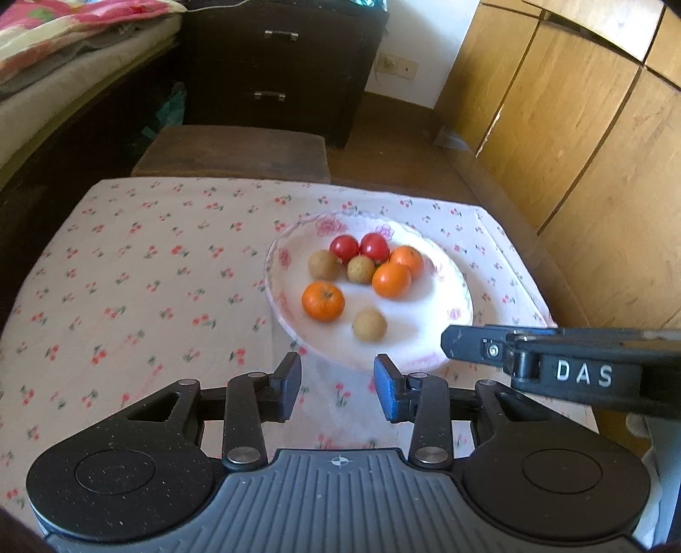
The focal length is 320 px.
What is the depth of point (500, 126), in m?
0.874
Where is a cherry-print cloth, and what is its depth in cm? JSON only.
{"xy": [145, 294], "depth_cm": 23.8}
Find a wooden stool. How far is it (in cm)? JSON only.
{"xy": [190, 150], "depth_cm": 39.5}
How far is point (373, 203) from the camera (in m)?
0.394
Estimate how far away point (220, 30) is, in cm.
60.9
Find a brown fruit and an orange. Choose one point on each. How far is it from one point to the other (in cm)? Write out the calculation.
Brown fruit: pixel (324, 266), depth: about 27.4 cm
Orange: pixel (322, 300), depth: about 24.6 cm
Gap across the image: about 2.9 cm
Depth gap = 27.4 - 24.6 = 2.8 cm
Straight-line distance = sqrt(gap across the image^2 + depth gap^2) = sqrt(2.9^2 + 2.8^2) = 4.0 cm
